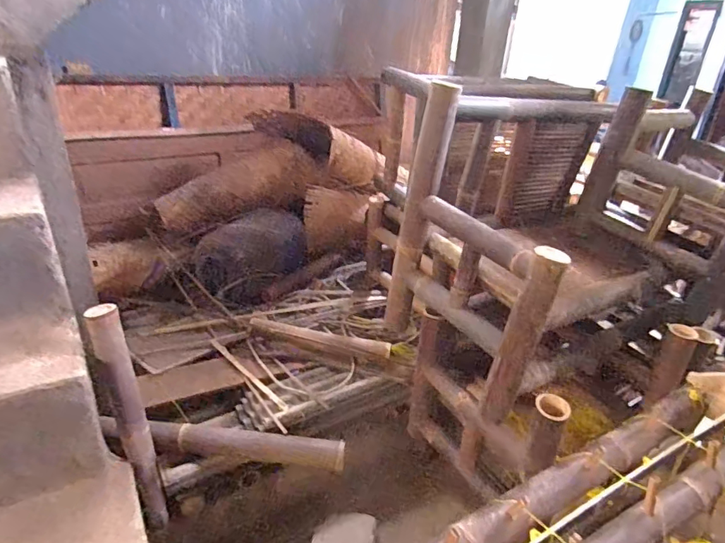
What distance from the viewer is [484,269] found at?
124.6cm

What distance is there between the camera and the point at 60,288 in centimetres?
139.9

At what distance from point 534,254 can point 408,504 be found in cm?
100.7

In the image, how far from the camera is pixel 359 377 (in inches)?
68.45

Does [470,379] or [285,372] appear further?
[285,372]

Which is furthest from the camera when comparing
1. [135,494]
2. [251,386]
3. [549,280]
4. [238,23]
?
[238,23]

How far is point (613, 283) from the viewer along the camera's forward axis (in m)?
1.364

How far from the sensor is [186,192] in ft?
7.244

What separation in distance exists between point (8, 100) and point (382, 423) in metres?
1.482

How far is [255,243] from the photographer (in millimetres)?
2227

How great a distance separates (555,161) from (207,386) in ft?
4.602

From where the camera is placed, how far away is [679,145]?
191.6 cm

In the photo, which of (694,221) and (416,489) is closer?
(694,221)

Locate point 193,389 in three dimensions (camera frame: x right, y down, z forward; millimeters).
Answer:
(-572, 402, 1679)

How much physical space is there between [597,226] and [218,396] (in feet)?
4.765

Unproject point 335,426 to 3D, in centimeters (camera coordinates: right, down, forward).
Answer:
(-8.7, 52.1, 162.4)

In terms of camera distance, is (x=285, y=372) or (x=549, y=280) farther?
(x=285, y=372)

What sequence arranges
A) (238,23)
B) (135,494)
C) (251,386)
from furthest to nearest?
(238,23)
(251,386)
(135,494)

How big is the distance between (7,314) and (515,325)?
49.69 inches

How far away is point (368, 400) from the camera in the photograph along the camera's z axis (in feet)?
5.489

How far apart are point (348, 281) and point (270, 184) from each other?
1.895ft

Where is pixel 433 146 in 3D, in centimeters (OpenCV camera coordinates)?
(18.5, -32.4, 124.1)

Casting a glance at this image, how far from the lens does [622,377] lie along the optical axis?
157.6 centimetres
